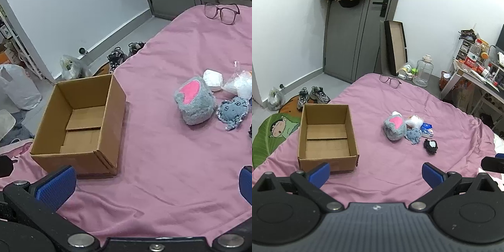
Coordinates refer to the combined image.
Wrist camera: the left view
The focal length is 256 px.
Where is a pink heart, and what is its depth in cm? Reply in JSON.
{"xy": [194, 101], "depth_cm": 47.2}
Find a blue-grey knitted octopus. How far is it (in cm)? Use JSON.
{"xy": [232, 113], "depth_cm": 47.8}
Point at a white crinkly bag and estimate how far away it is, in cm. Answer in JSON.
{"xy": [241, 83], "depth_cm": 49.6}
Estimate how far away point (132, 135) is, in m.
0.55
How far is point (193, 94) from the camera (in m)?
0.48
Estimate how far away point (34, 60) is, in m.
1.59
